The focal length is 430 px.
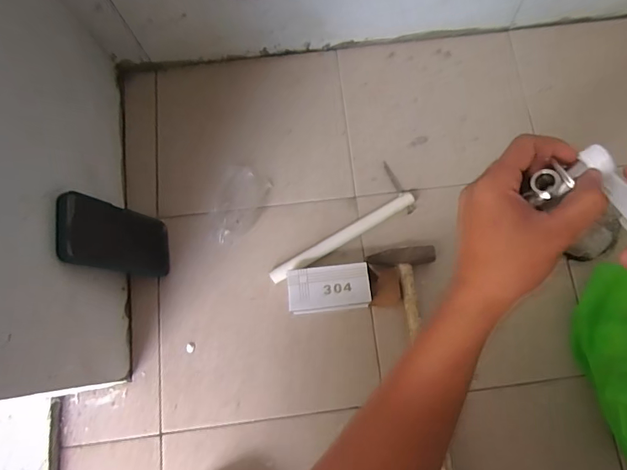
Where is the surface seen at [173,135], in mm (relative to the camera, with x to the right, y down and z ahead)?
(-212, -152, 674)

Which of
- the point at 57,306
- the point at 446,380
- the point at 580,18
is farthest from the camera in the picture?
the point at 580,18

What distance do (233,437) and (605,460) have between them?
1.625 ft

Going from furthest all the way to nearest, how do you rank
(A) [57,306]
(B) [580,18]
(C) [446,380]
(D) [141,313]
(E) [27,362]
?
(B) [580,18] → (D) [141,313] → (A) [57,306] → (E) [27,362] → (C) [446,380]

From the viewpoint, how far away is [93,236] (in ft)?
1.777

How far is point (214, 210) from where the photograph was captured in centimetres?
63.7

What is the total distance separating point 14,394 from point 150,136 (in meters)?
0.401

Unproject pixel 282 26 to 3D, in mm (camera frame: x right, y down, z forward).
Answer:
(-45, -316, 657)

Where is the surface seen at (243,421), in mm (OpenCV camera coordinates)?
(-93, 250, 586)

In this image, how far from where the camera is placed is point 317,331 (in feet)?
1.998

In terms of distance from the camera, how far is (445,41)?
2.349 feet

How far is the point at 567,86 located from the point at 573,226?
20.79 inches

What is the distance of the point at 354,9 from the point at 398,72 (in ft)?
0.403

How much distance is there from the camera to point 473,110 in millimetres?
687

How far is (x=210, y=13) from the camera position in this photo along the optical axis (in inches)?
23.95

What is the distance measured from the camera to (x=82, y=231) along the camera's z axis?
51.5cm

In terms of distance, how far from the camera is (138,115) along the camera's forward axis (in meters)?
0.688

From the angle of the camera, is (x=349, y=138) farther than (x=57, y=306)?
Yes

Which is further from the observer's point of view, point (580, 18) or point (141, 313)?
point (580, 18)

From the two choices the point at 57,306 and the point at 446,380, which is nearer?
the point at 446,380

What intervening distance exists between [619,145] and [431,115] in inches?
11.99

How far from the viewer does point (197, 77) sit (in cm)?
71.1

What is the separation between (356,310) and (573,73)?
535 millimetres
